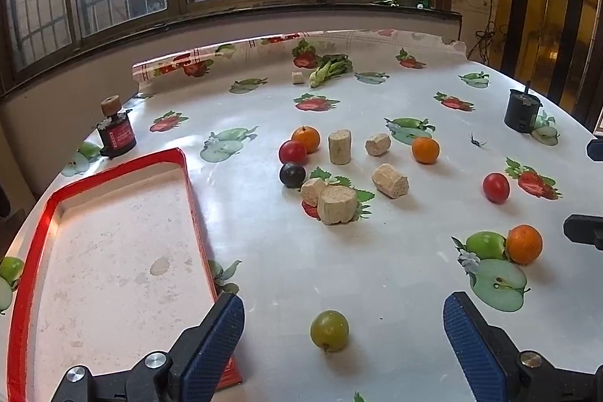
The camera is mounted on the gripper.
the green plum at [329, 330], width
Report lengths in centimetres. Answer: 2.5 cm
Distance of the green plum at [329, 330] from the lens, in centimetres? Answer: 19.0 cm
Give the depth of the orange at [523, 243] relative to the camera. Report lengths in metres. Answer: 0.241 m
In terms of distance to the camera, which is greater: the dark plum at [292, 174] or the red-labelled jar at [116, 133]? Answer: the red-labelled jar
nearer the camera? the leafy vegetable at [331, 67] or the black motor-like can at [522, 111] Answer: the black motor-like can
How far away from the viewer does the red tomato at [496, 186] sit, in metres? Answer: 0.310 m
